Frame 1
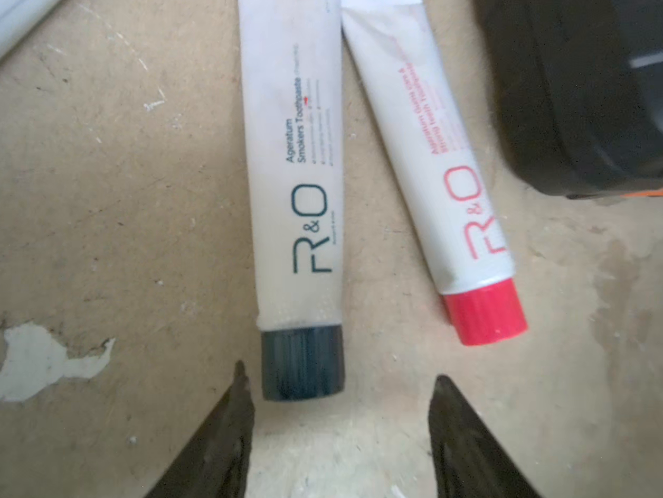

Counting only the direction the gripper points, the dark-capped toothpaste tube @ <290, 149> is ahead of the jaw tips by 6.0 centimetres.
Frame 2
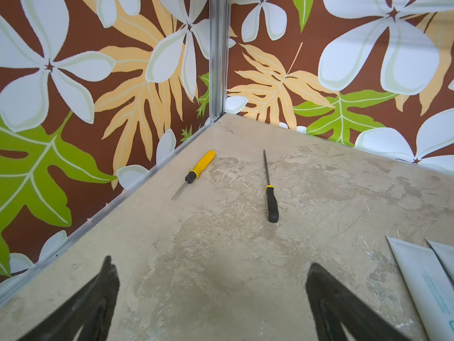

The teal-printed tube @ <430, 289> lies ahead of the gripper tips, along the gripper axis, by 6.3 centimetres.
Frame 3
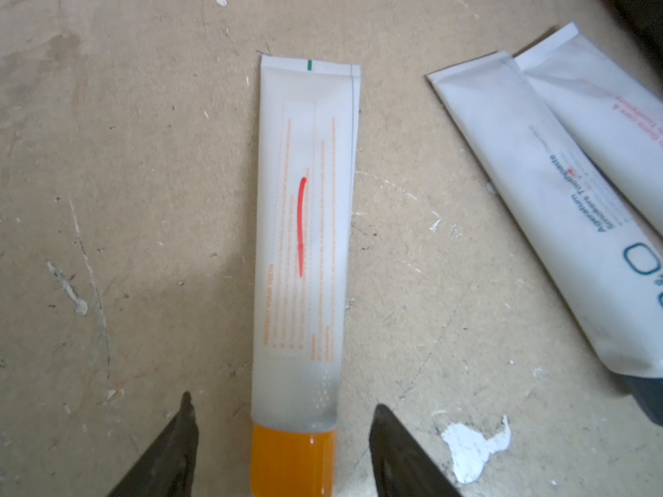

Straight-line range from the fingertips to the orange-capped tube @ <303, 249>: 5.5 centimetres.
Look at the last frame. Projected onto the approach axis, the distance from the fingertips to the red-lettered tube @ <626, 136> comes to 8.7 centimetres.
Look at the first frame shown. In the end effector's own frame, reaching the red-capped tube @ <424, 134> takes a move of 3.3 centimetres right, 4.3 centimetres up and 8.4 centimetres forward.
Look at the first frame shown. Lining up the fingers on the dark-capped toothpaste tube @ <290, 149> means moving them 2.1 centimetres left and 4.5 centimetres up.
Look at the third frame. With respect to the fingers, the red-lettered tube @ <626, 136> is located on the right.
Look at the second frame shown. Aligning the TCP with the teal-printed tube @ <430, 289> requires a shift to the right.
